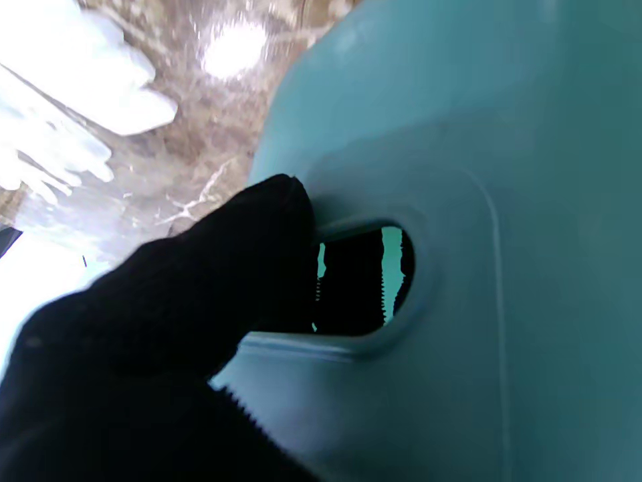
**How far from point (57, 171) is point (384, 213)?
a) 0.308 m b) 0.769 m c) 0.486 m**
c

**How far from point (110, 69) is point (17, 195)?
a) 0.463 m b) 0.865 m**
a

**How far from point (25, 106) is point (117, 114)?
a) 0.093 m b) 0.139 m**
a

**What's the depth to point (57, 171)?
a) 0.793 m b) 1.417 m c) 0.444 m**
c

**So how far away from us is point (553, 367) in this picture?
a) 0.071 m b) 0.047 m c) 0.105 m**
a

